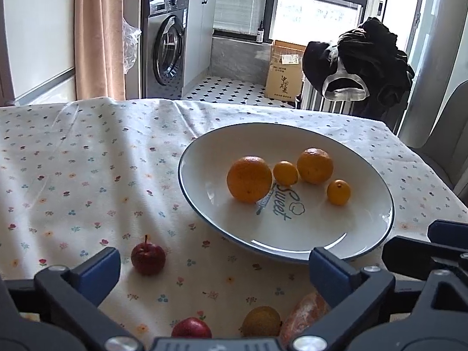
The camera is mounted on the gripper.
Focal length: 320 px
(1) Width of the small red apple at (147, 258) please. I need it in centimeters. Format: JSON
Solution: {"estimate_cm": 3}
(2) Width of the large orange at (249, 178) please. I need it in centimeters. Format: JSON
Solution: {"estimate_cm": 4}
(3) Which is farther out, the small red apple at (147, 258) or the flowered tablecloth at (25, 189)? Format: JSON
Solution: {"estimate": "flowered tablecloth"}
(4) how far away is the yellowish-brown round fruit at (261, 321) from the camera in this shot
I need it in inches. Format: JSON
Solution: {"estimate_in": 7}
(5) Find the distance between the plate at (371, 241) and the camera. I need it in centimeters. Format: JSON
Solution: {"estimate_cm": 24}
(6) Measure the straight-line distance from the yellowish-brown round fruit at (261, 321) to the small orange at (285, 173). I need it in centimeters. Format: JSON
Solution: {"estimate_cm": 17}
